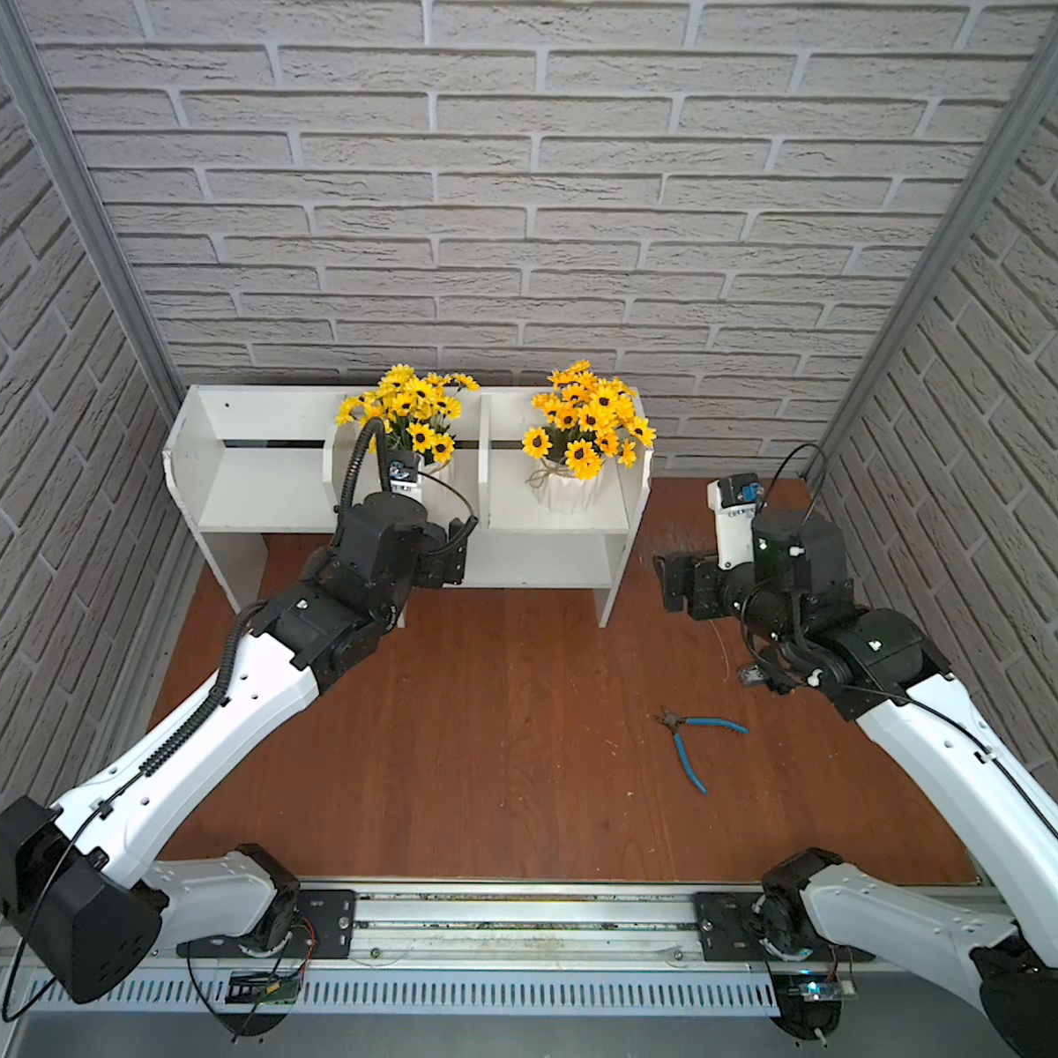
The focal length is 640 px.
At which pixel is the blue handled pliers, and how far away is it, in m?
(675, 724), 0.917 m
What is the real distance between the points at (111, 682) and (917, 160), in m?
1.357
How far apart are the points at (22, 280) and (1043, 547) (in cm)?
126.6
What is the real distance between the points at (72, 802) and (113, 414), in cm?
72.3
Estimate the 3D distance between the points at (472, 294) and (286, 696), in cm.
73.6
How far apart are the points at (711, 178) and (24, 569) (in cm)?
101.7
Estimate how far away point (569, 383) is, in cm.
76.1
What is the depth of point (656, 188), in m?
0.874
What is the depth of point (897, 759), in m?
0.476
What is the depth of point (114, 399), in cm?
97.1
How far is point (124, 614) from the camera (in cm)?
101.3
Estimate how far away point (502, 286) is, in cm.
99.3
